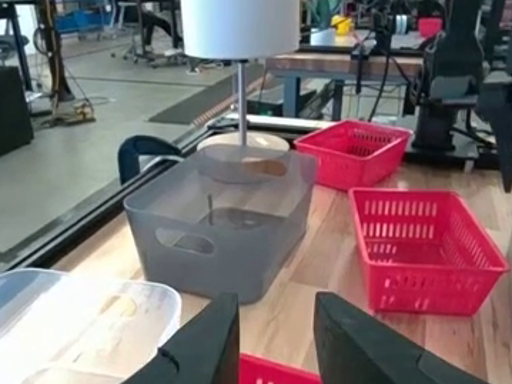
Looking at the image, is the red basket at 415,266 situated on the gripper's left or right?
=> right
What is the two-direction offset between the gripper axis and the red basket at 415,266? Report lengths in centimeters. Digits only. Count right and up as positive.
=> 13.1, -9.5
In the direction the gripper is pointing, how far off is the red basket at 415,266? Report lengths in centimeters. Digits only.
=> 24.6
